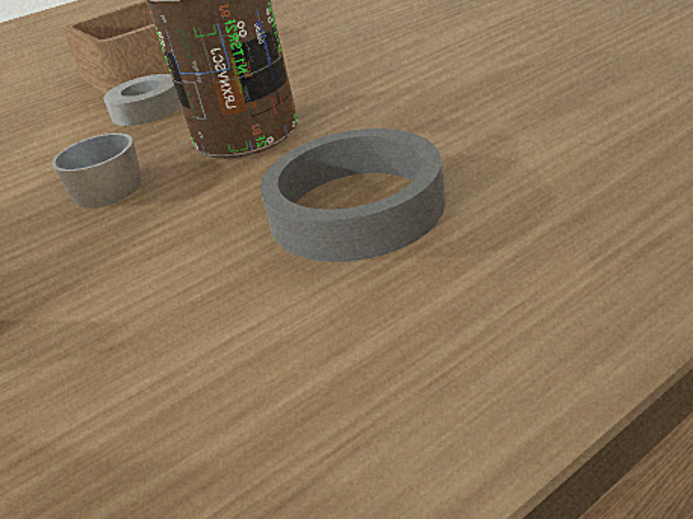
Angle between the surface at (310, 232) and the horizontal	90 degrees
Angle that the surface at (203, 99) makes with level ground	90 degrees
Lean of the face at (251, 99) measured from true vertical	0 degrees
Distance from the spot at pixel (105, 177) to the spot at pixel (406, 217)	7.7 inches
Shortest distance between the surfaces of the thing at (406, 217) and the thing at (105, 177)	4.0 inches
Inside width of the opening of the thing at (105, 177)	1.8 inches
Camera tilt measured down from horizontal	35 degrees
